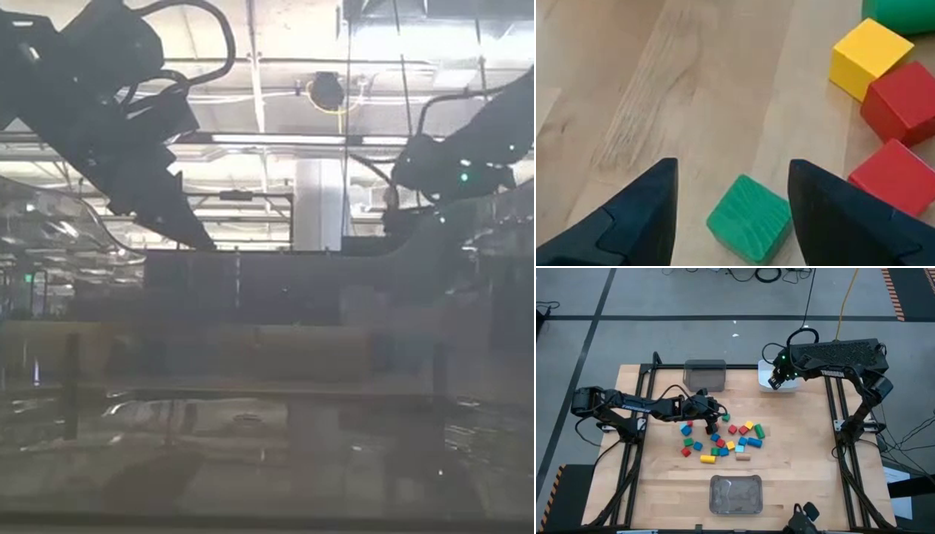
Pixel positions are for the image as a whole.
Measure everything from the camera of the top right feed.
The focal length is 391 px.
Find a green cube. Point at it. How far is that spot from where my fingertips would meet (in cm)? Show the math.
Where the fingertips would meet: at (733, 182), depth: about 11.0 cm
Green cube: at (749, 219), depth: about 17.2 cm
Ahead = object depth - fingertip depth = 17.2 - 11.0 = 6.2 cm
Right of the fingertips: about 1.3 cm
Down from the fingertips: about 2.7 cm
Total distance = sqrt(ahead^2 + right^2 + down^2) = sqrt(6.2^2 + 1.3^2 + 2.7^2) = 6.9 cm
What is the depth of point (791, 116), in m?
0.226
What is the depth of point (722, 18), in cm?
27.5
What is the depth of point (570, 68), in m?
0.278
